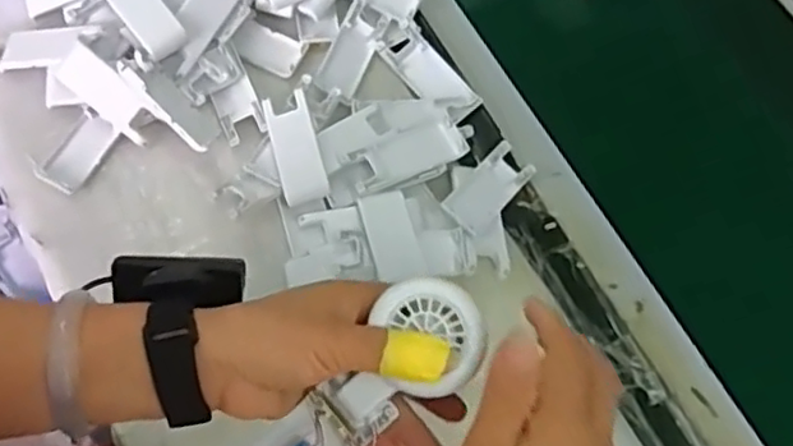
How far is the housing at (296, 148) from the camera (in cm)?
65.5
